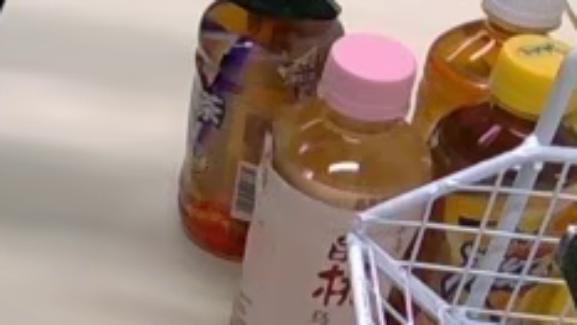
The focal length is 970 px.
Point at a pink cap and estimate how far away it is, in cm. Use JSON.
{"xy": [370, 75], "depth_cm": 33.1}
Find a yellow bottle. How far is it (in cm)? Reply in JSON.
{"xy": [347, 150], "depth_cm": 33.9}
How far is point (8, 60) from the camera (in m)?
0.600
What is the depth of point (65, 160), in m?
0.524
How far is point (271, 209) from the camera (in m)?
0.362
